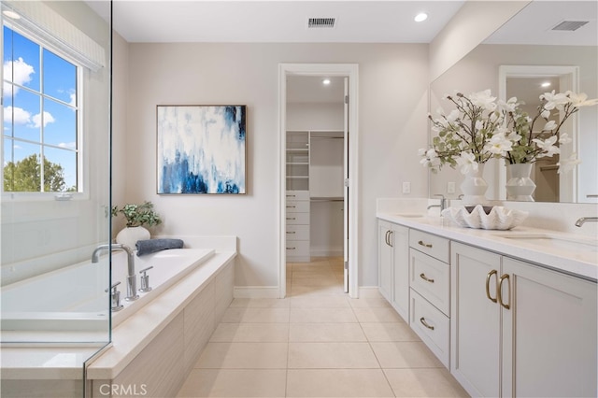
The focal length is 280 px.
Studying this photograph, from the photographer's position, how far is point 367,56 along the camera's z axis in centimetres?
277

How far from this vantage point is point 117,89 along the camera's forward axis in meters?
2.62

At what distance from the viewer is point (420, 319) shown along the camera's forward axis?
1822mm

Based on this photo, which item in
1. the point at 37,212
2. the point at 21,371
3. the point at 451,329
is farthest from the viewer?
the point at 451,329

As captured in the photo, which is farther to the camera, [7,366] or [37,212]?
[37,212]

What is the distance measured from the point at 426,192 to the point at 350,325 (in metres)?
1.51

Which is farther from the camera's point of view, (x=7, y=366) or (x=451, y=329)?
(x=451, y=329)

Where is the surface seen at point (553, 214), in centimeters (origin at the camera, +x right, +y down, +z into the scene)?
(141, 9, 154)

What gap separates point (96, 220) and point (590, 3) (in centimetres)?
249

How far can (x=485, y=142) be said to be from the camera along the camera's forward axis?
178cm

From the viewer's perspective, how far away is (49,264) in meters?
1.09

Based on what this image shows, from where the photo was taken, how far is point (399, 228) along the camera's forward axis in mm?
2227

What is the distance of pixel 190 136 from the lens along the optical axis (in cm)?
275

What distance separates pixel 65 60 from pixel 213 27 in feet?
5.37

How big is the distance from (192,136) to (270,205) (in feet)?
3.35

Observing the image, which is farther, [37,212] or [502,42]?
[502,42]

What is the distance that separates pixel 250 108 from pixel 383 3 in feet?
4.73

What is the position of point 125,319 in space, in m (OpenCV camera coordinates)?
(-0.80, 0.56, 1.28)

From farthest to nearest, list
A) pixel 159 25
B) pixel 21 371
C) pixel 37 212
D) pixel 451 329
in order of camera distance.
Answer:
pixel 159 25 > pixel 451 329 > pixel 37 212 > pixel 21 371

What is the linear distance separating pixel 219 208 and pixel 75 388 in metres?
1.93

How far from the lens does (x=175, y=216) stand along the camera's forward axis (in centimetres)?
279

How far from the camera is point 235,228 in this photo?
279cm

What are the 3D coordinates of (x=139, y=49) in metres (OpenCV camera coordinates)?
(-1.58, -1.49, 2.76)
